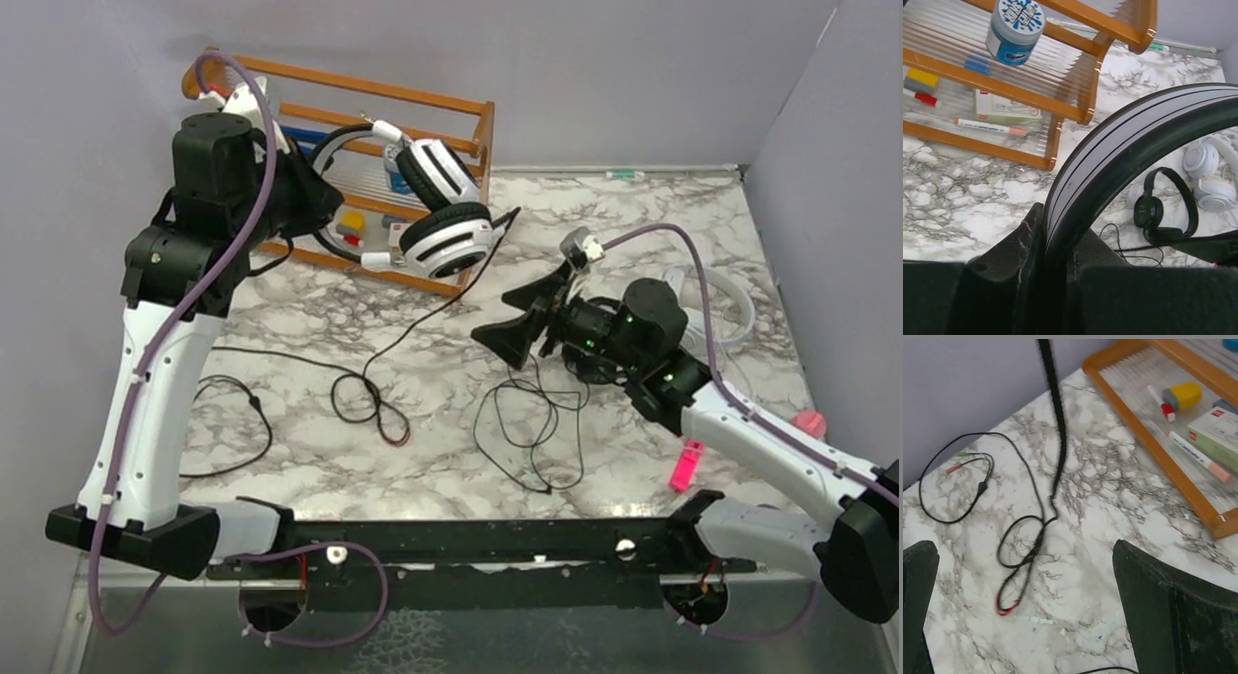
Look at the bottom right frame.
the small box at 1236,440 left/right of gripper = Right.
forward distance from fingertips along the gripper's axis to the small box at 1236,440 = 9.0 inches.
